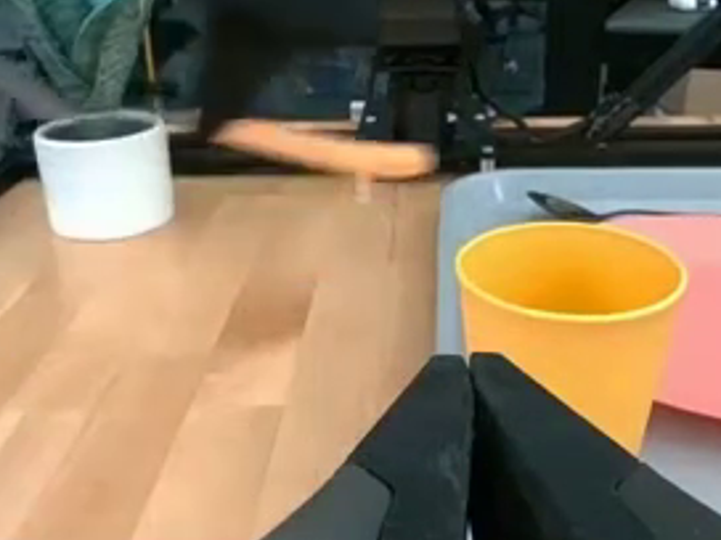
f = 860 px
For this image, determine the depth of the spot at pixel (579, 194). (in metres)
Maybe 0.651 m.

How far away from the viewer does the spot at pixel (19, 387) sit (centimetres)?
Somewhere near 43.5 cm.

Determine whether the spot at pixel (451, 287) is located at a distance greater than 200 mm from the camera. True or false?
True

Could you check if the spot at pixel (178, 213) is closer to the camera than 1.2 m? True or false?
True

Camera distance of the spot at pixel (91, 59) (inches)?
22.7 in.

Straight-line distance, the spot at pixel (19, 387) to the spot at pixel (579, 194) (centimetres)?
~41.8 cm

